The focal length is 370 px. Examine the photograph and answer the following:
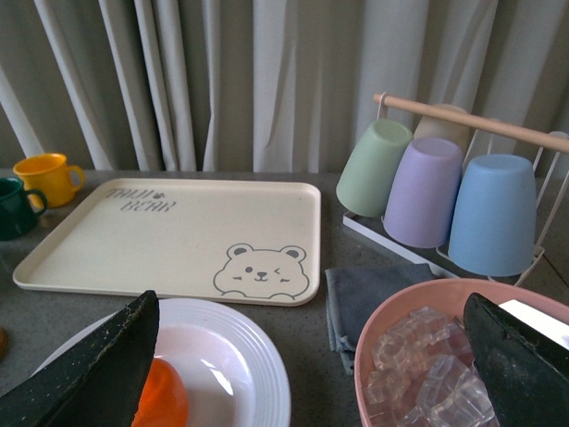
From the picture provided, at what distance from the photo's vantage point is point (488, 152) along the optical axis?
1.375 ft

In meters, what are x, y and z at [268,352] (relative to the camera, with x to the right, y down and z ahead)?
(-0.014, 0.120, 0.315)

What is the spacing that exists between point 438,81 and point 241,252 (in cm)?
39.2

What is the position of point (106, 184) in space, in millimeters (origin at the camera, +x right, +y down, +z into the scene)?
(-308, -50, 633)

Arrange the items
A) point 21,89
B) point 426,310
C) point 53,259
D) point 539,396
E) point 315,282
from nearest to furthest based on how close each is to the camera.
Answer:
point 539,396
point 426,310
point 315,282
point 53,259
point 21,89

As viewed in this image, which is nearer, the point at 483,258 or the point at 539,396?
the point at 539,396

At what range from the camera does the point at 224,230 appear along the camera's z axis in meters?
0.526

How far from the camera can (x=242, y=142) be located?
2.199 feet

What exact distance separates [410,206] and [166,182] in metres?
0.421

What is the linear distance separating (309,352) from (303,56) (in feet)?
1.380

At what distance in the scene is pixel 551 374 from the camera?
0.232ft

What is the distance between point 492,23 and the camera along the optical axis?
0.523m

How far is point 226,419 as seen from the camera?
0.294 m

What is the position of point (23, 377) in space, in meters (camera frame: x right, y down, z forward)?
(-0.243, 0.153, 0.335)

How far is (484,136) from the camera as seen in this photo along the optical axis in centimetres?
43.4

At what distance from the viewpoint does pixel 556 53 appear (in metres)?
0.538

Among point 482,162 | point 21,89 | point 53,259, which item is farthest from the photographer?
point 21,89

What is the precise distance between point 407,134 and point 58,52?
0.546 m

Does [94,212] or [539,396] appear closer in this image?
[539,396]

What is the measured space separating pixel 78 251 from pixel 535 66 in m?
0.699

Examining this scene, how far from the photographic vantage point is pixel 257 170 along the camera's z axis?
684 millimetres

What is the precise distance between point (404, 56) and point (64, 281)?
0.545 meters

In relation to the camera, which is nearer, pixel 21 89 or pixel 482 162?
pixel 482 162
